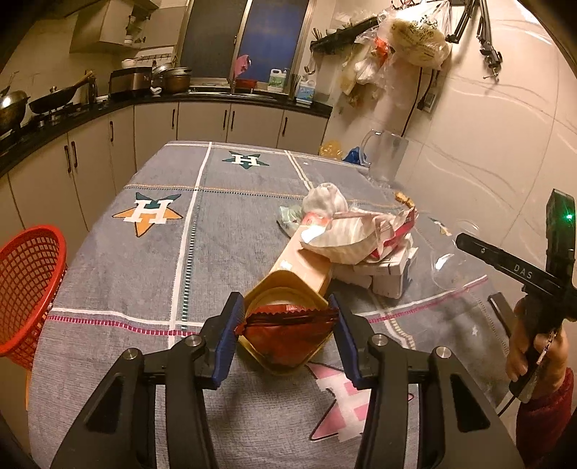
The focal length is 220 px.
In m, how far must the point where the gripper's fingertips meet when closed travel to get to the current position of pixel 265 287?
0.030

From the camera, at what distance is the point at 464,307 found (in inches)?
9.64

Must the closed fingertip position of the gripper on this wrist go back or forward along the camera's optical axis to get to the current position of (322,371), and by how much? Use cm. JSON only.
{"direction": "forward", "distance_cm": 2.5}

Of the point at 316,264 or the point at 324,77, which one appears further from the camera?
the point at 324,77

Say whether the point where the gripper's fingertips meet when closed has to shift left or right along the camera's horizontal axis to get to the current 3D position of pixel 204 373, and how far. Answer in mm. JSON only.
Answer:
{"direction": "left", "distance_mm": 28}

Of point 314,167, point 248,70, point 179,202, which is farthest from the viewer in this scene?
point 248,70

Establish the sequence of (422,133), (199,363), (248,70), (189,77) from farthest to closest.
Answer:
(248,70)
(189,77)
(422,133)
(199,363)

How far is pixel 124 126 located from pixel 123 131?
38 mm

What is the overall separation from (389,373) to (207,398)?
0.415 feet

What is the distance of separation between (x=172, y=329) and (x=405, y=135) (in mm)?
970

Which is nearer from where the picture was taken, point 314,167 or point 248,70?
point 314,167

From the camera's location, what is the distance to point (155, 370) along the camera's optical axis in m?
0.061

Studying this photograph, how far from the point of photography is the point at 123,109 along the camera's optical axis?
0.939m

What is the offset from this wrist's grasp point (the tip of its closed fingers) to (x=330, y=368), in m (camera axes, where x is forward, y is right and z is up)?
(0.028, 0.037, -0.071)

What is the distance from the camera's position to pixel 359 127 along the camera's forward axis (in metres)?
1.075

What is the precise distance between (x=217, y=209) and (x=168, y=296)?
0.155 metres

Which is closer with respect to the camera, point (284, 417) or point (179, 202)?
point (284, 417)

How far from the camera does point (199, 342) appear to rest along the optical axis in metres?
0.075

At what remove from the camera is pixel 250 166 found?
0.451 m

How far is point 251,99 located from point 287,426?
5.305 ft

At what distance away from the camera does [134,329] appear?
0.139 m

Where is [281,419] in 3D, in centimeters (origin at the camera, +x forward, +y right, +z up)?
(11.8, -0.3, -12.6)

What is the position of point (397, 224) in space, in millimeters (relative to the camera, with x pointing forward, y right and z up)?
(199, 110, 15)

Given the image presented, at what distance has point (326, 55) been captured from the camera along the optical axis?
1.379 meters

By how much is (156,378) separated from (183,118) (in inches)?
63.75

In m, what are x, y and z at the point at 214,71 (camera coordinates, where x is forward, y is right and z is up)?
(1.501, -0.658, 1.524)

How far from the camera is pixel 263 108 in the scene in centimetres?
132.5
